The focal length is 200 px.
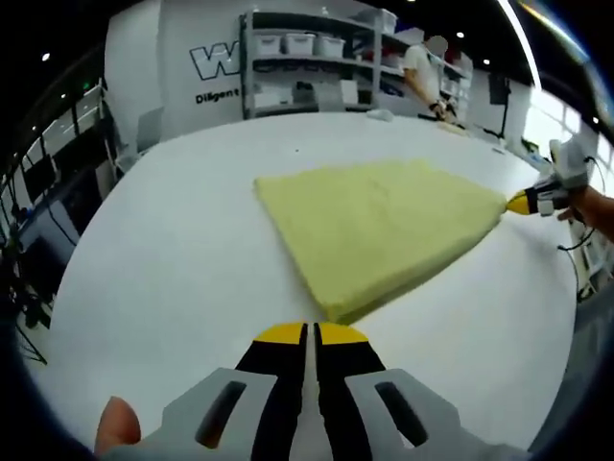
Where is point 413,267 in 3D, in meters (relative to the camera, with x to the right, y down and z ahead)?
(0.088, 0.032, 0.158)

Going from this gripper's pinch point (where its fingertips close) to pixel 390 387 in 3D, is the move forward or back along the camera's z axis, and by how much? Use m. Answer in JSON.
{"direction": "back", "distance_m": 0.073}

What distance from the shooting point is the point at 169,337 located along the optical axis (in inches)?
4.45

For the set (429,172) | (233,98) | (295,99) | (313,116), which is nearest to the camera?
(429,172)

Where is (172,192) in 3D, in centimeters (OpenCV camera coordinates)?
(-23.9, -6.4, 28.8)

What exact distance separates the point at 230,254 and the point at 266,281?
5.1cm

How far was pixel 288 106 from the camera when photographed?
1786 millimetres

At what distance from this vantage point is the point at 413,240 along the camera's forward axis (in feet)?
0.604

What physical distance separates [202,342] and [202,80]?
8.620 ft

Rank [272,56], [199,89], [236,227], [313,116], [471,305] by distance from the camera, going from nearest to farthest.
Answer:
[471,305], [236,227], [313,116], [272,56], [199,89]

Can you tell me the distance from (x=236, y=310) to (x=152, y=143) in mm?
2053

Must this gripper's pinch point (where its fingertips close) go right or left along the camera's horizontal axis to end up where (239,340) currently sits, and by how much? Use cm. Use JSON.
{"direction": "left", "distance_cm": 4.8}

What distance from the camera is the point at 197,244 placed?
194 millimetres

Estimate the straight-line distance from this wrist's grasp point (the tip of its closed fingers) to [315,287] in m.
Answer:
0.025

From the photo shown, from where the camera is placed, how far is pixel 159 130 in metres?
1.301

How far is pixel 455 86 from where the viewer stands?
253.4cm

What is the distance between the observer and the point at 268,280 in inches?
6.41

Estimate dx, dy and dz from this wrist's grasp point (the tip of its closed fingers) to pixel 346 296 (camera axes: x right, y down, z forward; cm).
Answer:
(2.8, -0.3, 1.6)

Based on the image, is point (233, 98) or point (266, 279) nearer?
point (266, 279)

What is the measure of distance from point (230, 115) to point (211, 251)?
2.505 meters

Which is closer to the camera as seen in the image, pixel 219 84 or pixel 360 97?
pixel 219 84

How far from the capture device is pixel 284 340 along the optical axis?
0.291 feet

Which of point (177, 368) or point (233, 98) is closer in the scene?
point (177, 368)

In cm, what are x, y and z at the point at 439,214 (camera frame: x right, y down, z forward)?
(16.2, -1.9, 22.0)

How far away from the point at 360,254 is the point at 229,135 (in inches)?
23.44

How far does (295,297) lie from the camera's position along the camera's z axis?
0.495ft

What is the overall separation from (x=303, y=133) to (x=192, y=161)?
312 mm
